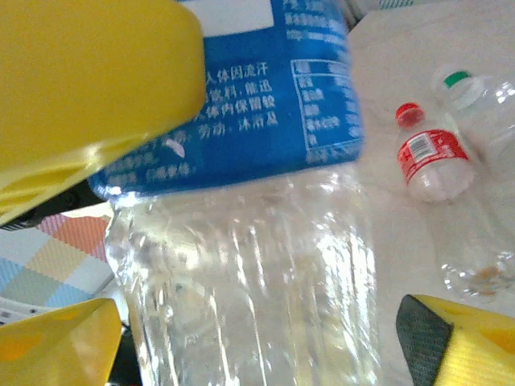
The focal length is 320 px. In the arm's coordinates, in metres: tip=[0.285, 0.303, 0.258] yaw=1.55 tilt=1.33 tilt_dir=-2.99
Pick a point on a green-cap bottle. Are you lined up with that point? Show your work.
Green-cap bottle: at (475, 92)
Going straight down, the gripper lands: below the picture
Gap right in the picture ~ 0.156 m
Gap up in the picture ~ 0.279 m
Picture right, in the arm's axes = (cos(yaw), sin(yaw)) = (cos(1.55), sin(1.55)) = (0.021, 1.000)
Picture up, in the arm's axes = (-sin(yaw), cos(yaw)) = (-1.000, 0.021)
Move = gap right * picture right + gap up * picture up = 0.156 * (0.021, 1.000) + 0.279 * (-1.000, 0.021) = (-0.276, 0.162) m
Target = tip + move = (0.285, 0.303) + (-0.276, 0.162) = (0.009, 0.465) m
Length of the move = sqrt((-0.276)**2 + 0.162**2) = 0.320 m
Lined up (within 0.02 m)? 0.320 >= 0.02, so no
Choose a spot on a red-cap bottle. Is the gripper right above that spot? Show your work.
Red-cap bottle: at (430, 157)
Going straight down, the gripper lands: below the picture
Gap right in the picture ~ 0.083 m
Gap up in the picture ~ 0.201 m
Picture right, in the arm's axes = (cos(yaw), sin(yaw)) = (cos(1.55), sin(1.55)) = (0.021, 1.000)
Picture up, in the arm's axes = (-sin(yaw), cos(yaw)) = (-1.000, 0.021)
Move = gap right * picture right + gap up * picture up = 0.083 * (0.021, 1.000) + 0.201 * (-1.000, 0.021) = (-0.199, 0.087) m
Target = tip + move = (0.285, 0.303) + (-0.199, 0.087) = (0.086, 0.390) m
Length of the move = sqrt((-0.199)**2 + 0.087**2) = 0.217 m
Lined up (within 0.02 m)? 0.217 >= 0.02, so no
